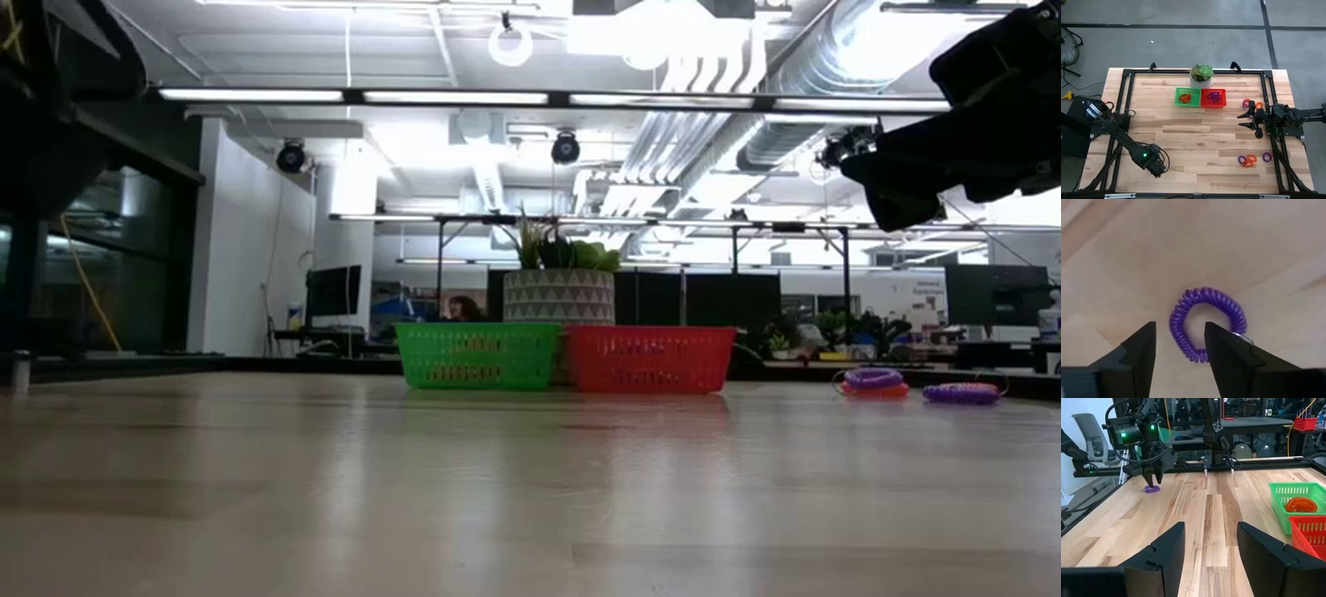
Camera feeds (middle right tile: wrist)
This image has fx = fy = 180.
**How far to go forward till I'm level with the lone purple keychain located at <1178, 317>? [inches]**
0.5 inches

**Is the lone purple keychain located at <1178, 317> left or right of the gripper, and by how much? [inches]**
left: 0.1 inches

